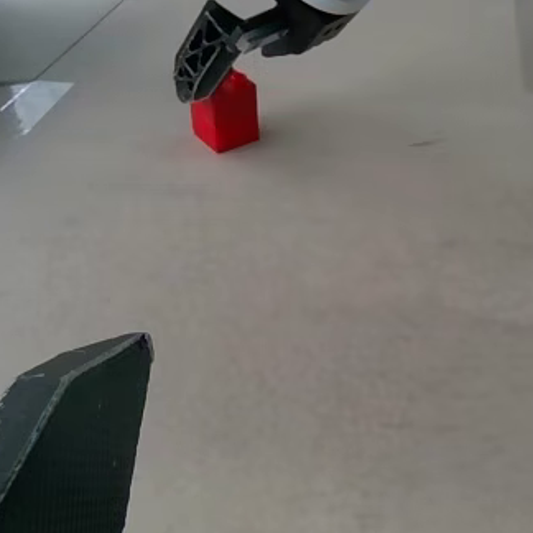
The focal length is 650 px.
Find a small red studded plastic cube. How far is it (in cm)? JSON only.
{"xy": [227, 115], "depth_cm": 37.6}
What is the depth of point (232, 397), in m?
0.253
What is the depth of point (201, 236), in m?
0.329
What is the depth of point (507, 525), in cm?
21.4
